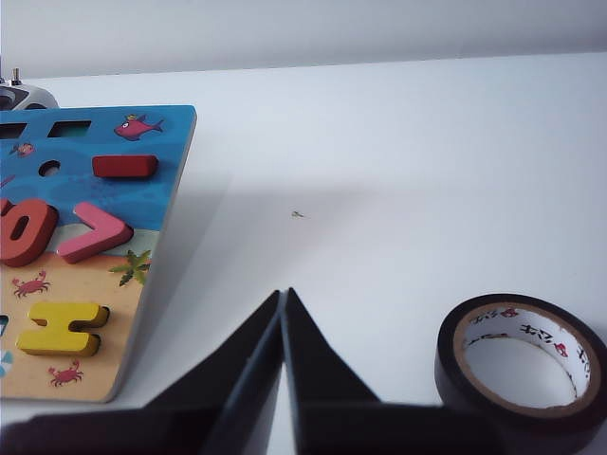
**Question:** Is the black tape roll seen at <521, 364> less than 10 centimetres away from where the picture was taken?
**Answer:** No

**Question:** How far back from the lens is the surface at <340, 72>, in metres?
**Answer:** 0.513 metres

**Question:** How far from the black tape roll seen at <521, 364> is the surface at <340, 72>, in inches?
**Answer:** 16.0 inches

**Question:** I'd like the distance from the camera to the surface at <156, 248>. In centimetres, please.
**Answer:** 22.6 centimetres

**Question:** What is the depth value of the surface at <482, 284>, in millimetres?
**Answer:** 232 millimetres

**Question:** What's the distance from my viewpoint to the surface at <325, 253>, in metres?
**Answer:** 0.260 metres

